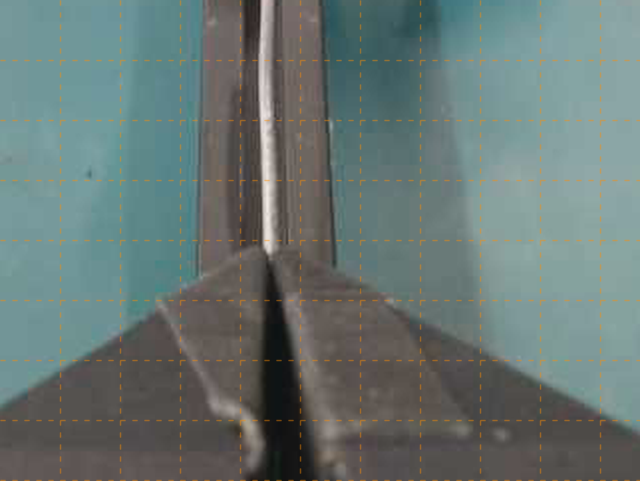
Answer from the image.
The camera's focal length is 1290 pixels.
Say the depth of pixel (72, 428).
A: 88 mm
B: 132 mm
A: 88 mm
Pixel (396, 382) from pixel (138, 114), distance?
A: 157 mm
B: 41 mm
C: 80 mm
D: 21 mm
A: 157 mm
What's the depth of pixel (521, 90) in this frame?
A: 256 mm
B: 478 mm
A: 256 mm
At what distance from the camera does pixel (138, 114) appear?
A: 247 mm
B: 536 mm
A: 247 mm
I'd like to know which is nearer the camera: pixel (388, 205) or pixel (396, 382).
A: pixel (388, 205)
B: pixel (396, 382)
B: pixel (396, 382)
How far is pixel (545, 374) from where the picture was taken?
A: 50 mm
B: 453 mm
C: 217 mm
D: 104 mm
C: 217 mm
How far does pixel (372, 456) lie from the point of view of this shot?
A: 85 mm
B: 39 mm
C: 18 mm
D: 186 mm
A: 85 mm
